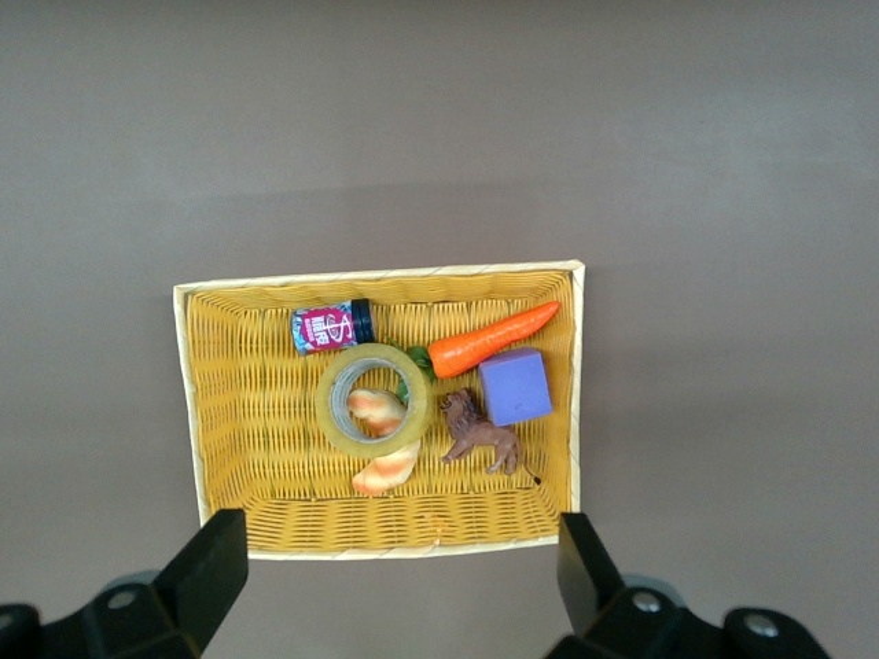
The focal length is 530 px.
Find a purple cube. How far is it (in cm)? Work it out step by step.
Pixel: (511, 376)
Endpoints: (507, 352), (522, 420)
Size in the image = √((522 - 507)² + (420 - 352)²) = 70 px
Real size ≈ 6.9 cm
Depth = focal length · real size / size in the image = 530 · 6.9 / 70 = 52.2 cm
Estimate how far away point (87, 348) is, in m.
0.566
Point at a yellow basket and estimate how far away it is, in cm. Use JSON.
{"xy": [264, 460], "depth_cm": 58.7}
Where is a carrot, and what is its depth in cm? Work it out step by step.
Pixel: (459, 353)
Endpoints: (431, 363), (544, 324)
Size in the image = √((544 - 431)² + (363 - 324)²) = 120 px
Real size ≈ 12.0 cm
Depth = focal length · real size / size in the image = 530 · 12.0 / 120 = 53.0 cm
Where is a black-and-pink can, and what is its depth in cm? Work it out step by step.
Pixel: (339, 326)
Endpoints: (293, 333), (371, 320)
Size in the image = √((371 - 293)² + (333 - 320)²) = 79 px
Real size ≈ 7.7 cm
Depth = focal length · real size / size in the image = 530 · 7.7 / 79 = 51.7 cm
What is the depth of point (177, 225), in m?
0.552
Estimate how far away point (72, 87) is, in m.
0.530
